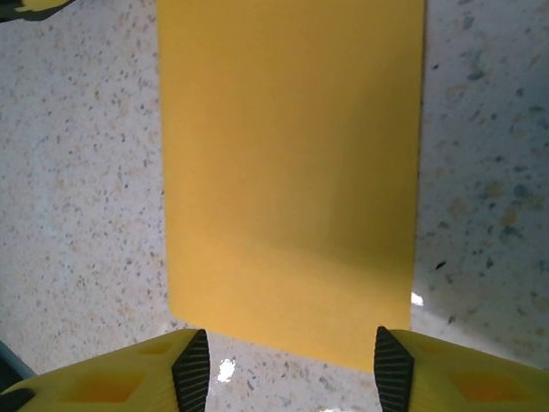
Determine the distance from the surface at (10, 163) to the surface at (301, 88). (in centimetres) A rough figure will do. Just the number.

22

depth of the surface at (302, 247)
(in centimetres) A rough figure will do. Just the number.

13

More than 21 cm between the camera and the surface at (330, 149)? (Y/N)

N

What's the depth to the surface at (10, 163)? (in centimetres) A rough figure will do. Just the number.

25

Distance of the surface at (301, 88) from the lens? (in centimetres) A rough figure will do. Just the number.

11

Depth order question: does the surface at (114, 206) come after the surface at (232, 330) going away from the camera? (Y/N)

Y

